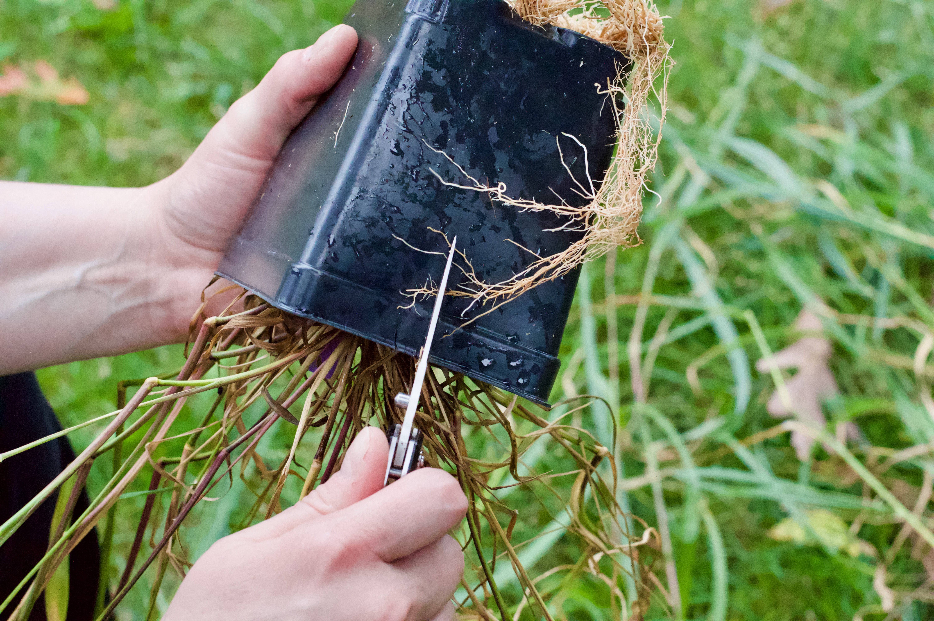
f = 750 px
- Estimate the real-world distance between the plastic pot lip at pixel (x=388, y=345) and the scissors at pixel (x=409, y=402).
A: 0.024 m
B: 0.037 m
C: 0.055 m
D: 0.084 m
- A
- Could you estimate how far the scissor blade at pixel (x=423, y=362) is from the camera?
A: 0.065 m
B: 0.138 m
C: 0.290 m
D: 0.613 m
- C
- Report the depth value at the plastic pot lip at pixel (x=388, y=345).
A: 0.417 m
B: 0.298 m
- B
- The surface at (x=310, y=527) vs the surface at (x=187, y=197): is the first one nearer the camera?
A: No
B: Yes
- B
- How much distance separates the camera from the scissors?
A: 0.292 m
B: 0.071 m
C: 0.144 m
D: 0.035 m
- A
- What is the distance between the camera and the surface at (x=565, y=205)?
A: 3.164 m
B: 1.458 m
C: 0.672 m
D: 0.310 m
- D
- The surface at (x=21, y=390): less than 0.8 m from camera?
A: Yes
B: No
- A
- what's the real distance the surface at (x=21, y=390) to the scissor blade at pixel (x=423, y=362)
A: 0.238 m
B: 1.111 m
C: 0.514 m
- A
